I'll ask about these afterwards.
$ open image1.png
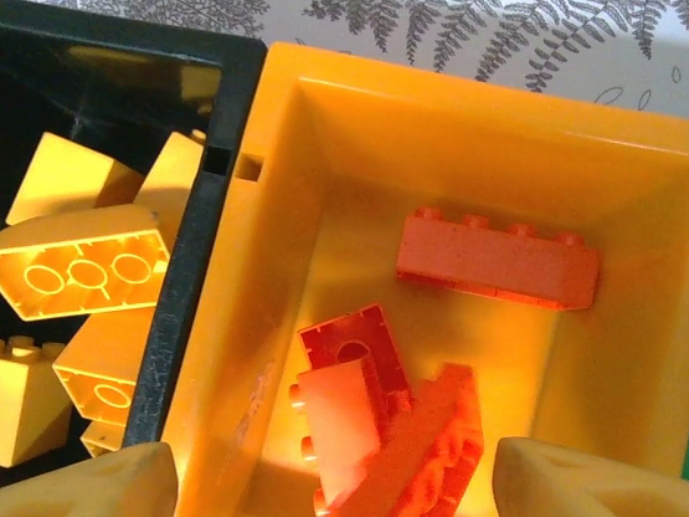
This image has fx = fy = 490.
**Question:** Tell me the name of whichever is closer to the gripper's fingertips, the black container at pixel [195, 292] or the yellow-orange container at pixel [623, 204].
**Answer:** the black container

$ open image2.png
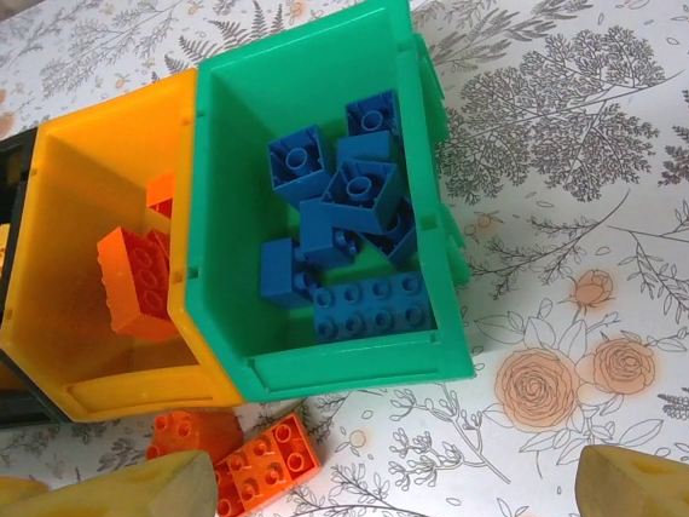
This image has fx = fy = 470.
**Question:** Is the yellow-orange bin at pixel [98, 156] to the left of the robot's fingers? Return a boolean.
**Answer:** true

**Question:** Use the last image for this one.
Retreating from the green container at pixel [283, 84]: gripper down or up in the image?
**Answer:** down

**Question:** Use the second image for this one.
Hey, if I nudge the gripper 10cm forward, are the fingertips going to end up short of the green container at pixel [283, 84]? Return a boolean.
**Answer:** true

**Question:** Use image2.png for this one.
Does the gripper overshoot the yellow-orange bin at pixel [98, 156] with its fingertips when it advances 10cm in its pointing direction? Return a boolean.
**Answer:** false

